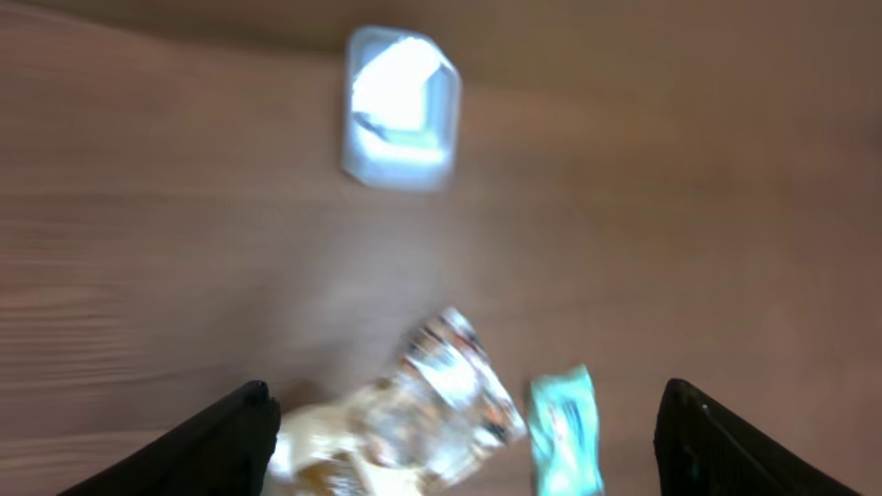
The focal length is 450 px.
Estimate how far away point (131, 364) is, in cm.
38.9
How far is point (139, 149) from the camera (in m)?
0.42
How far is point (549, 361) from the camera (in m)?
0.50
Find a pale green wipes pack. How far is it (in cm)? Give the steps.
Location: (565, 419)
Edge pixels: (531, 434), (598, 429)
Size in pixels = sqrt((598 - 531)**2 + (434 - 429)**2) = 67 px
True size ~ 7.2 cm
Depth = focal length * true size / size in pixels = 450 * 7.2 / 67 = 48.4 cm
